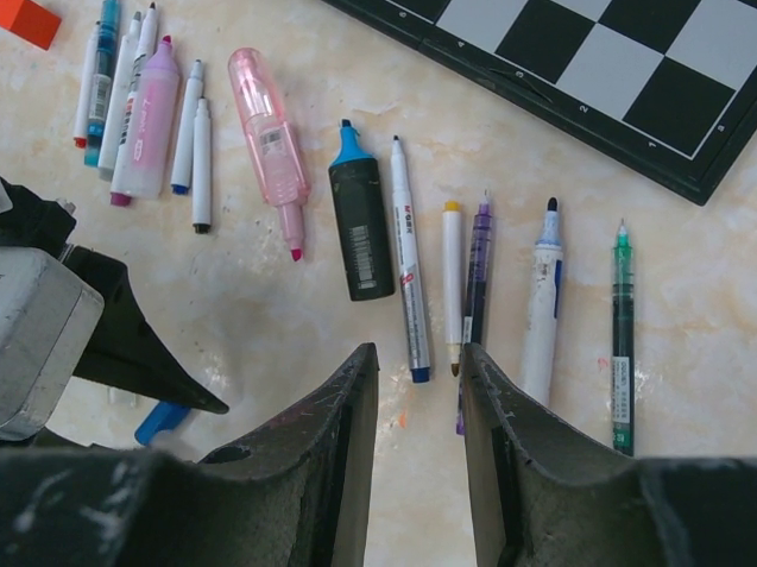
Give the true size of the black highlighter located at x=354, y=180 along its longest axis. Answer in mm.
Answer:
100mm
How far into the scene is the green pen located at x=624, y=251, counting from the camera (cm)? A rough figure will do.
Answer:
24cm
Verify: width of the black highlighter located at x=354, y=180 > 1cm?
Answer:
yes
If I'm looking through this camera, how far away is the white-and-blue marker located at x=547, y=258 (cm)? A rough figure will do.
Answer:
24cm
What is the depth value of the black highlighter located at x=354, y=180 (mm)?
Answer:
271mm
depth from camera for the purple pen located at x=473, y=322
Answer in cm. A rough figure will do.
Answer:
26cm
